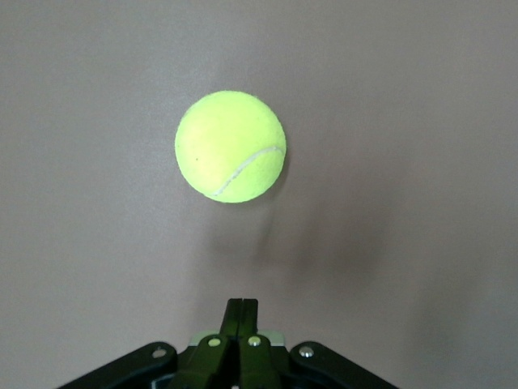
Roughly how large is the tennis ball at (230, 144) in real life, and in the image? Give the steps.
True size ≈ 6.3 cm
Opposite edges: (230, 91), (230, 202)
Size in the image = 202 − 91 = 111 px
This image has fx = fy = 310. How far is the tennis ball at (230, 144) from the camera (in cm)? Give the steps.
Depth = focal length × true size / size in the image = 310 × 6.3 / 111 = 17.6 cm
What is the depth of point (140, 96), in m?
0.210
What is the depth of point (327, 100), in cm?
21.9
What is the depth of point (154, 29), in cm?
20.5
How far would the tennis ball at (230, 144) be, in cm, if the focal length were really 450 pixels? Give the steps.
Depth = focal length × true size / size in the image = 450 × 6.3 / 111 = 25.5 cm
